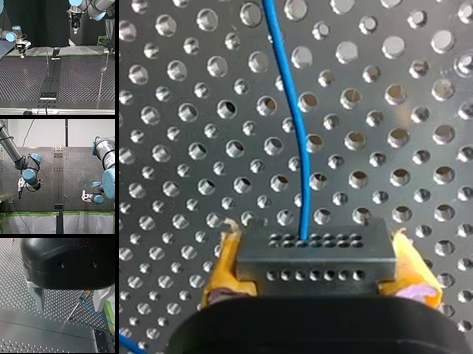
> How far into the scene is the connector located at (315, 256), counting from the camera? Roughly is fine. Use a full sentence.
In camera coordinates, the connector located at (315, 256) has a depth of 114 millimetres.
> Along the viewing direction, how far away is pixel (444, 173)? Roughly is fine. Tell me briefly.
Looking through the camera, pixel (444, 173) is about 212 millimetres away.
> Need depth of pixel (224, 16) from the camera. Roughly is fine. Tell me briefly.
The camera depth at pixel (224, 16) is 199 millimetres.
